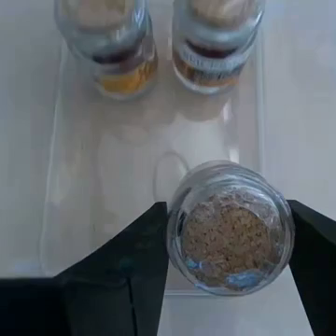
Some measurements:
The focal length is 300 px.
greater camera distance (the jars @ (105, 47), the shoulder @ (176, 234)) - the jars
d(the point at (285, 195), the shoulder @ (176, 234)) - 10.2 cm
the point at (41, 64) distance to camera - 18.6 cm
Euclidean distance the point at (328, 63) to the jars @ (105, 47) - 13.7 cm
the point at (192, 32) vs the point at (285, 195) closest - the point at (192, 32)
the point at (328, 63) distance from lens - 17.9 cm
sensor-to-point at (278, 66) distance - 18.0 cm
